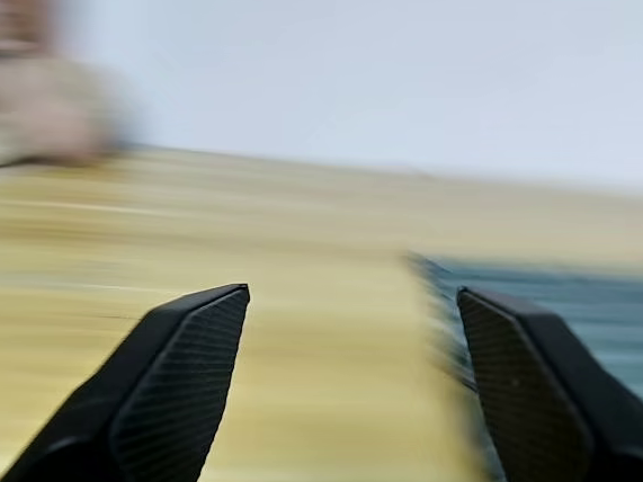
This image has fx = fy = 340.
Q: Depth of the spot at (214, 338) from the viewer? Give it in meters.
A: Approximately 0.082 metres
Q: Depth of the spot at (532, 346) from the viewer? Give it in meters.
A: Approximately 0.060 metres
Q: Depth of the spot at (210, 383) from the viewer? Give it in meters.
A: Approximately 0.078 metres
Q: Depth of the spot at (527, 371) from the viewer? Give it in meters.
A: Approximately 0.061 metres
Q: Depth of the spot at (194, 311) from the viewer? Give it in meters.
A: Approximately 0.074 metres
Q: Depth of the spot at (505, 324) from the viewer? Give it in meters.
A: Approximately 0.069 metres
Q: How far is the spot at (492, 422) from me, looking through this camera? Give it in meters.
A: Approximately 0.074 metres
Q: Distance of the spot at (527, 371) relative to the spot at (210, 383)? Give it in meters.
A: Approximately 0.067 metres
